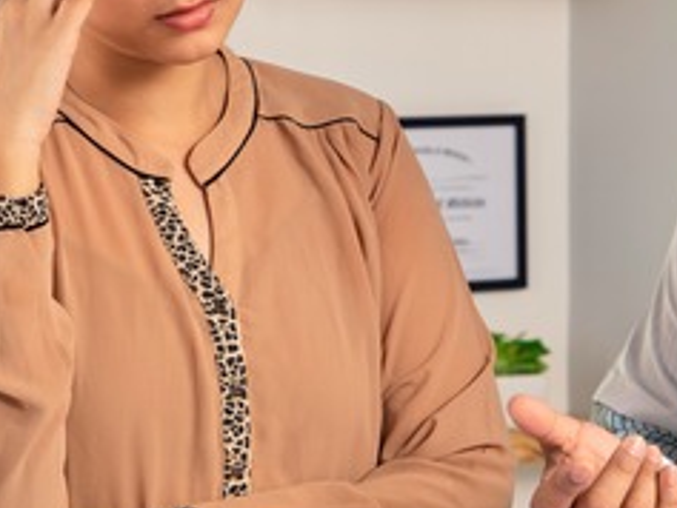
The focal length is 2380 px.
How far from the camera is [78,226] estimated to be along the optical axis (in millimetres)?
1915

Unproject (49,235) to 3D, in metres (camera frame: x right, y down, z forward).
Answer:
(-0.22, -0.01, 1.82)

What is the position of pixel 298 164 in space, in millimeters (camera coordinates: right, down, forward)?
(-33, -76, 2030)

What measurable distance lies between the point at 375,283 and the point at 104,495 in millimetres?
298

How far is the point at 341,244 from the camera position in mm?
2016

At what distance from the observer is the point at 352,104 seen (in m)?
2.10

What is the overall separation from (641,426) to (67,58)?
580 mm

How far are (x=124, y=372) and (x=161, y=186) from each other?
16 cm

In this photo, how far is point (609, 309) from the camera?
3.76 m

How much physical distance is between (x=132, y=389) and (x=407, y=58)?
1805 mm

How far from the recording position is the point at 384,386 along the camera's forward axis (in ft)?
6.67

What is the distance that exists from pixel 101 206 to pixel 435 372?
322 mm

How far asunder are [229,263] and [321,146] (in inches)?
6.0

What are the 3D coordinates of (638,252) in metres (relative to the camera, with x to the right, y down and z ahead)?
(0.47, 0.00, 3.71)

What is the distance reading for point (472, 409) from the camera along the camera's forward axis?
2046 mm

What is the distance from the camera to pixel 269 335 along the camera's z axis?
1943 mm

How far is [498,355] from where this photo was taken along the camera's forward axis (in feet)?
11.7

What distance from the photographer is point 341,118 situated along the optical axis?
2075mm
